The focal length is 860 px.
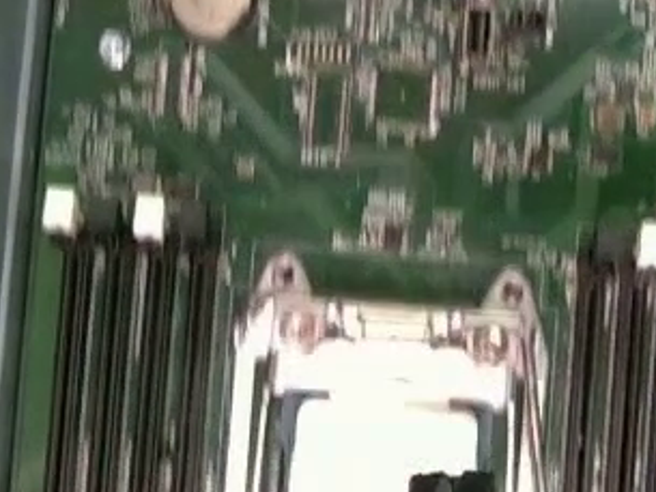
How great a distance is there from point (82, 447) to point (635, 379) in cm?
13.5

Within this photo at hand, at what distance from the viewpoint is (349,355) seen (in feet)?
0.683

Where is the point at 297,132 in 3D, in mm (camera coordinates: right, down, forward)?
(-7, -28, 212)

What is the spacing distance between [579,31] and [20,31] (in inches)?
5.36

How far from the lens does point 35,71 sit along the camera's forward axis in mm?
212

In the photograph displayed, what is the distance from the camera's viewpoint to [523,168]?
0.208m

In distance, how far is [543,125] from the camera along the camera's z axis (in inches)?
8.15

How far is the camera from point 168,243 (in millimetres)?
208

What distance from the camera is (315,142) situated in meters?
0.211

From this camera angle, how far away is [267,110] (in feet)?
0.695

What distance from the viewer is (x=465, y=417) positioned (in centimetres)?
20.5

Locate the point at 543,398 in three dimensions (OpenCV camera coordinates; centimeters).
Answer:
(5.3, 3.7, 20.9)

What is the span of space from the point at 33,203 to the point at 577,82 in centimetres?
13.8

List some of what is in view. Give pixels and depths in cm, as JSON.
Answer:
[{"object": "socket", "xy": [278, 325], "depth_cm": 21.0}]

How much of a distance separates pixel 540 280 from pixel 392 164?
0.153 feet
